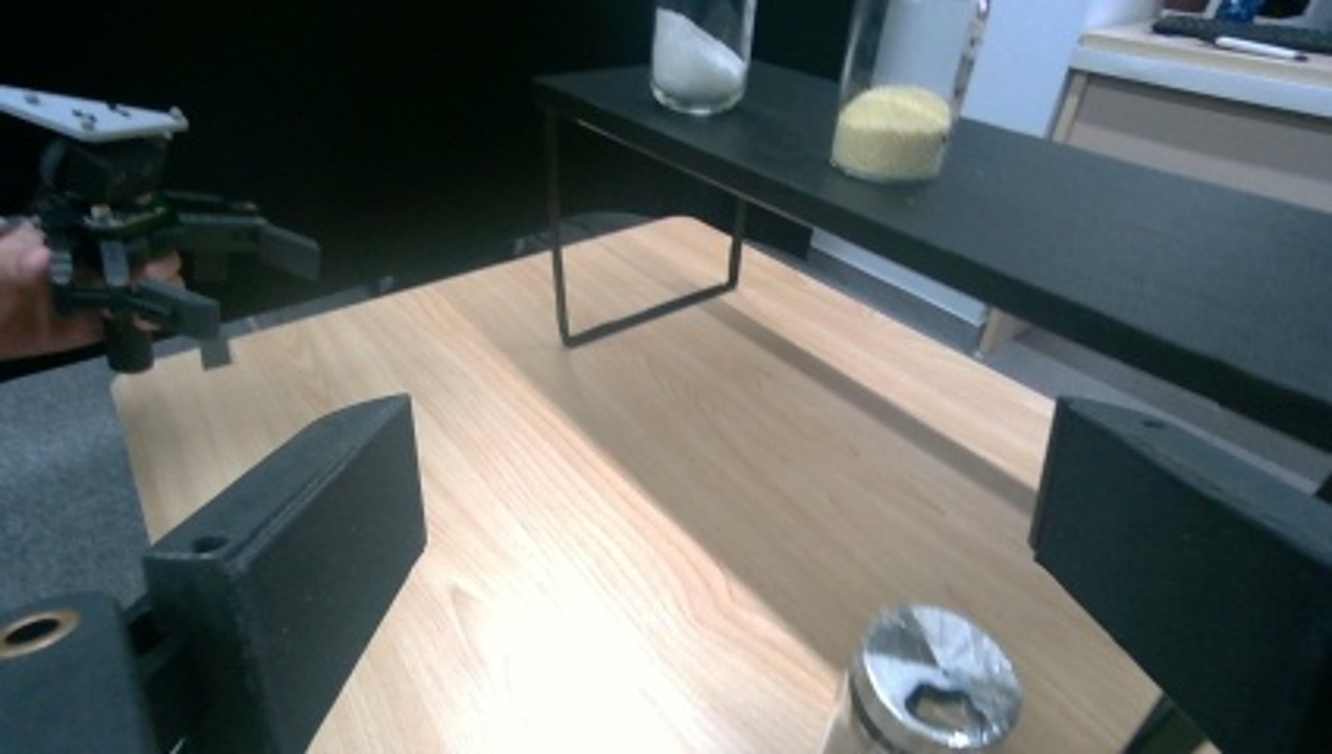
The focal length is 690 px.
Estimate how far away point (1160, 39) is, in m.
1.31
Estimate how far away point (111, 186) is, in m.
0.38
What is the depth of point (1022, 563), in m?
0.46
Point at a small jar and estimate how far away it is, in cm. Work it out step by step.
Location: (708, 80)
Opposite edges: (655, 52), (749, 60)
Size in the image = sqrt((749 - 655)^2 + (60 - 52)^2) = 94 px
Physical size ≈ 5.9 cm
Distance from the camera = focal length * physical size / size in the image = 690 * 5.9 / 94 = 43.3 cm
